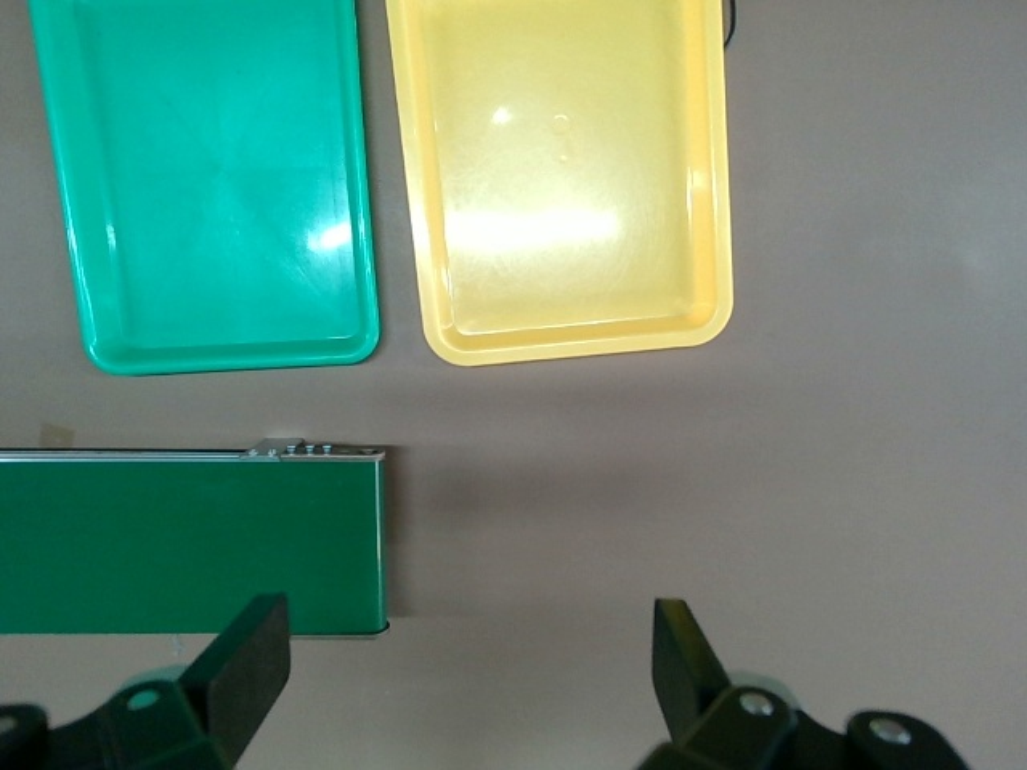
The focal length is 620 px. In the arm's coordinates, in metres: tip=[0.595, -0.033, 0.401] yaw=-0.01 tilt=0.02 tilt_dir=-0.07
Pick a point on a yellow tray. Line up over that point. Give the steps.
Yellow tray: pixel (564, 178)
Going straight down, the gripper lands at: (494, 402)
Error right in the image ≈ 0.063 m
Error up in the image ≈ 0.195 m
Image right, in the arm's axes = (cos(yaw), sin(yaw)) = (cos(-0.01), sin(-0.01)) = (1.000, -0.010)
Image up, in the arm's axes = (-sin(yaw), cos(yaw)) = (0.010, 1.000)
Move = error right * image right + error up * image up = 0.063 * (1.000, -0.010) + 0.195 * (0.010, 1.000) = (0.065, 0.194) m
Target = tip + move = (0.595, -0.033) + (0.065, 0.194) = (0.660, 0.161) m
Distance to move = sqrt(0.065^2 + 0.194^2) = 0.205 m
Lined up before the move (within 0.02 m)? 0.205 >= 0.02, so no
